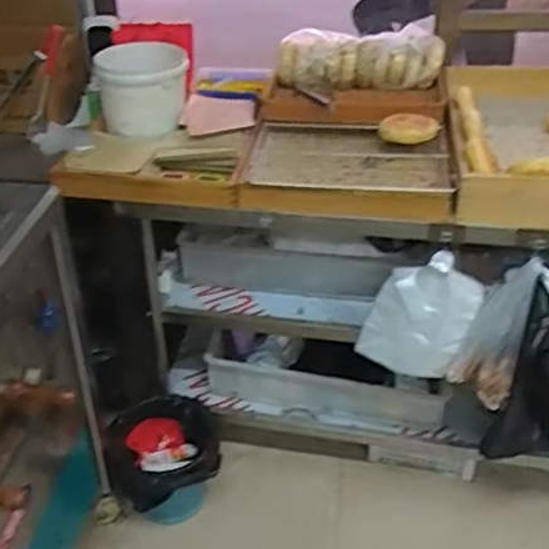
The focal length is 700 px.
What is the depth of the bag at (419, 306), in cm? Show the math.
Endpoints: (450, 251), (392, 371)
True size ≈ 26.8 cm
Size in the image = √((450 - 392)² + (371 - 251)²) = 133 px
Distance = focal length · true size / size in the image = 700 · 26.8 / 133 = 141.1 cm
